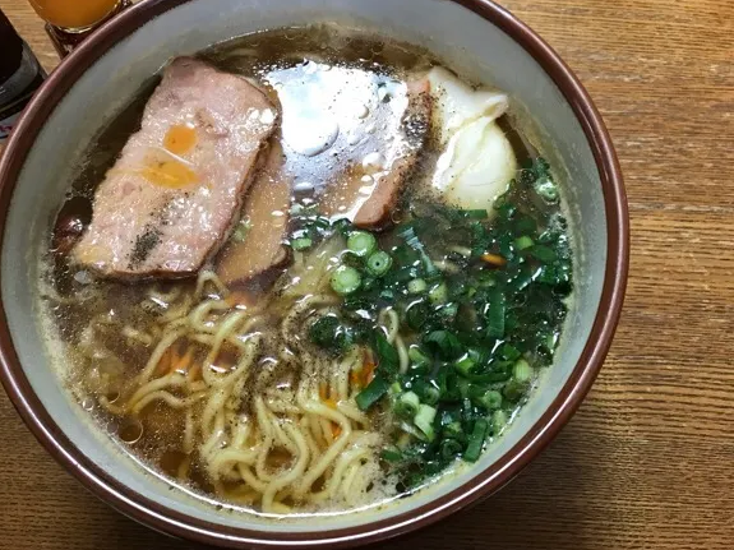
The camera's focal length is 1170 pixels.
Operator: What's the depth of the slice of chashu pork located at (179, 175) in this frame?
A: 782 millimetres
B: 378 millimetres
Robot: B
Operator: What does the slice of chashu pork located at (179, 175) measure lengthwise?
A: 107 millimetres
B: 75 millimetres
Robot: B
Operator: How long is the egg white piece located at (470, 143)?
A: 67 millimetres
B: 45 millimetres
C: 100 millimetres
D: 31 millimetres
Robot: B
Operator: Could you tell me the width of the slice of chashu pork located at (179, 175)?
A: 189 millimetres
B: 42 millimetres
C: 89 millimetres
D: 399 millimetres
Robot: B
